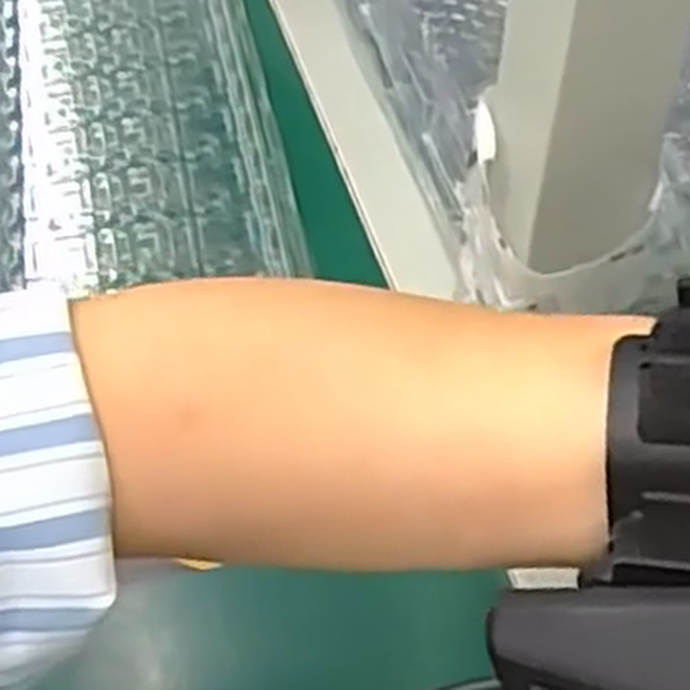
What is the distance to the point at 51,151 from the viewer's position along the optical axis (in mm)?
563

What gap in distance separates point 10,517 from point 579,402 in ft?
0.41

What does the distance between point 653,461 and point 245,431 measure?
86 millimetres

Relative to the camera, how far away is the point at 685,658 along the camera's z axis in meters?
0.23

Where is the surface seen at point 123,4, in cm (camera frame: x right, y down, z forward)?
(-12.6, -19.4, 64.0)

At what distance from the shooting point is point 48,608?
10.32 inches

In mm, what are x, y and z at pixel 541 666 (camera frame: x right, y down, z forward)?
(39, 63, 244)

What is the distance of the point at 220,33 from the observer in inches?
24.53

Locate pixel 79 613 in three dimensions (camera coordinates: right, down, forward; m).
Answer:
(-0.059, 0.059, 0.262)

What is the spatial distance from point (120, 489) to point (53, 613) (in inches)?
1.20

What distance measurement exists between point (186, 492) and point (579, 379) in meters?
0.09

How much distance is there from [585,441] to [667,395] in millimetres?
19

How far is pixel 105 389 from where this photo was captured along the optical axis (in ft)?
0.87

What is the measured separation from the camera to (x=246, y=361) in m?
0.27

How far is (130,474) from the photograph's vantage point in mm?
270

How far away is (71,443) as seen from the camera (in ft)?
0.86

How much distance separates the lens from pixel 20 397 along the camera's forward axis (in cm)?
26.1

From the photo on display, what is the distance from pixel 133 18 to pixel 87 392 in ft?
1.37
